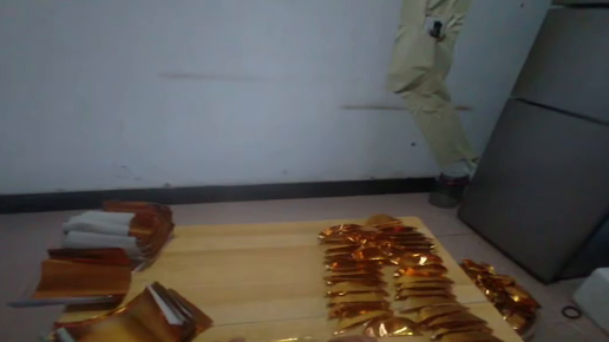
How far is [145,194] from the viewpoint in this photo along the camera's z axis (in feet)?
6.542

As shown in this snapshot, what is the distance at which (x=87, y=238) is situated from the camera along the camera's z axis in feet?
1.843

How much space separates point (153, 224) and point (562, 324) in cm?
126.4

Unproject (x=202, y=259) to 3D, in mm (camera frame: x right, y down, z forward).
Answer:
(-169, 196, 606)

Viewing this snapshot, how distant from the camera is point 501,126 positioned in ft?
4.649

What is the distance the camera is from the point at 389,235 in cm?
66.4

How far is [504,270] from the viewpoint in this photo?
4.462ft

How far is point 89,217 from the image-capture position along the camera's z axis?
0.573m

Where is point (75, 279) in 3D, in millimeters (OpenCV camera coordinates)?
(-341, 215, 550)

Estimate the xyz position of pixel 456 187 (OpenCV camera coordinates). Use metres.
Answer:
(0.792, 0.112, 1.898)

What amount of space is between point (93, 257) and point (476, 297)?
583 mm

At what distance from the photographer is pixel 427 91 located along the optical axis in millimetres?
1710

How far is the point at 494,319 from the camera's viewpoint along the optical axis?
471 mm

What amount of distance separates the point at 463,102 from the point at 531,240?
35.26 inches

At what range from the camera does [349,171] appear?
5.934 ft
